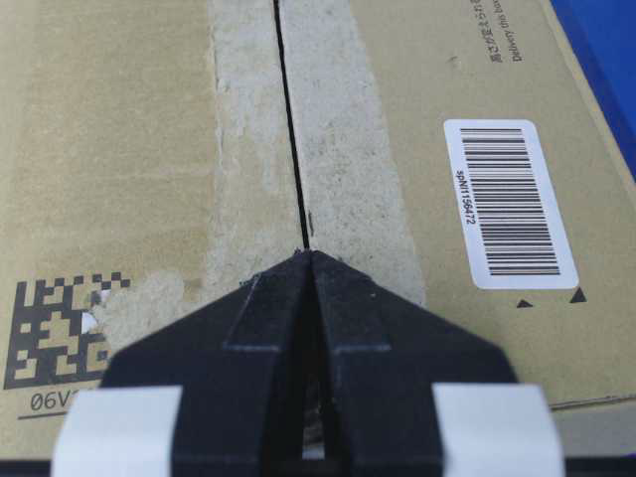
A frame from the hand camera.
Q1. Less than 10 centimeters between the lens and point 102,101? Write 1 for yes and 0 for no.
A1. 0

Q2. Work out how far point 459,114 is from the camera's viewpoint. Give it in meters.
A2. Roughly 0.195 meters.

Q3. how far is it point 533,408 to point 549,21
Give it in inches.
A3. Roughly 7.0 inches.

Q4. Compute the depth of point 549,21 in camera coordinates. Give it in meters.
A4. Roughly 0.220 meters.

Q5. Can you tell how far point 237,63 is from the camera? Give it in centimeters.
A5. Roughly 20.6 centimeters.

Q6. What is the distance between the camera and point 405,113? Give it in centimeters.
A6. Roughly 19.5 centimeters.

